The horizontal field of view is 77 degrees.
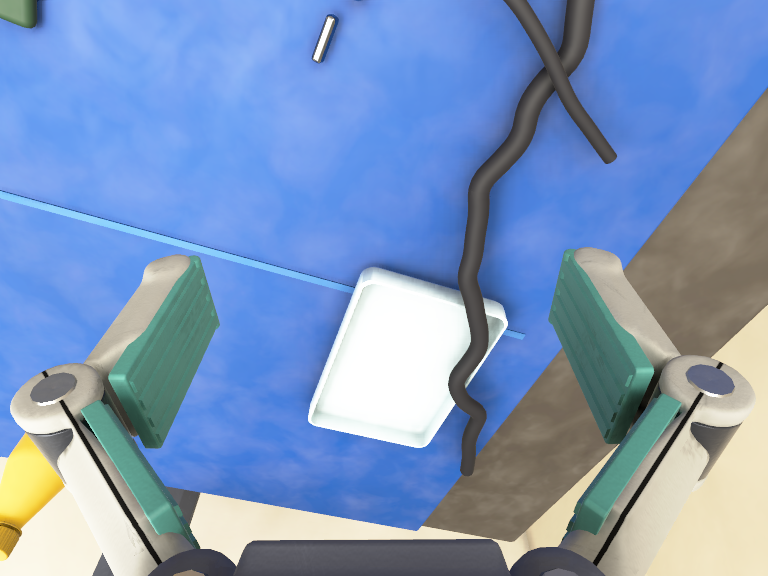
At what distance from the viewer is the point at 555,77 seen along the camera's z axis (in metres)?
0.261

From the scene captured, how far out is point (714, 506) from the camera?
3.585ft

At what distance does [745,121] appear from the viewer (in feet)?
1.004

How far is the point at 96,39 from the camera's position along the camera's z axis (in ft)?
0.904

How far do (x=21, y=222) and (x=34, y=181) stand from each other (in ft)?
0.130

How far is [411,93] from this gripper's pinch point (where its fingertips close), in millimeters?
195

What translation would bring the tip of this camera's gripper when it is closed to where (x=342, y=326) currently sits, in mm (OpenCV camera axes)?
(-33, 31, 250)

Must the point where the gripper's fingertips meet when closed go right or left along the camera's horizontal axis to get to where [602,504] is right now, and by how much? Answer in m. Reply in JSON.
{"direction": "right", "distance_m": 0.033}

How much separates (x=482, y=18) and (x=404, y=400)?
0.322 metres

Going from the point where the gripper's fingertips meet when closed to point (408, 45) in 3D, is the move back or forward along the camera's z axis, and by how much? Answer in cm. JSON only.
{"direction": "forward", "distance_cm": 13.9}

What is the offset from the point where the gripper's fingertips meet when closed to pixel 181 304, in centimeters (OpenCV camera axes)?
(-4.9, 0.4, -1.9)

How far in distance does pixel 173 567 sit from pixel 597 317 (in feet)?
0.305

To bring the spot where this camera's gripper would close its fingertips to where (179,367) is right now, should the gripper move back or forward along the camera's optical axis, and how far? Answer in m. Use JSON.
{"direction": "back", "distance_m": 0.020}

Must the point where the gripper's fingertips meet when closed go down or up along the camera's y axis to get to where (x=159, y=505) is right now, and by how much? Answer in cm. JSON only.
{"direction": "down", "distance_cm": 3.3}

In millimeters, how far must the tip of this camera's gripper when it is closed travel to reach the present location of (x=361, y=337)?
278

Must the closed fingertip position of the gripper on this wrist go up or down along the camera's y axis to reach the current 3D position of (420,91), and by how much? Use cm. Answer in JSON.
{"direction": "up", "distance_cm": 11.8}

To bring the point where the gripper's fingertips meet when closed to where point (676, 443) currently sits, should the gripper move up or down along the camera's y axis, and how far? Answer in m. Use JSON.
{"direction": "down", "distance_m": 0.026}

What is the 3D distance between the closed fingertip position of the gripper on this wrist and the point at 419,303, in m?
0.253

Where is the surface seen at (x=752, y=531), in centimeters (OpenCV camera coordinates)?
(76.1, 50.3, 100.0)

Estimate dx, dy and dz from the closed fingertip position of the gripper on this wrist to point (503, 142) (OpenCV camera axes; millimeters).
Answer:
(73, -88, 159)
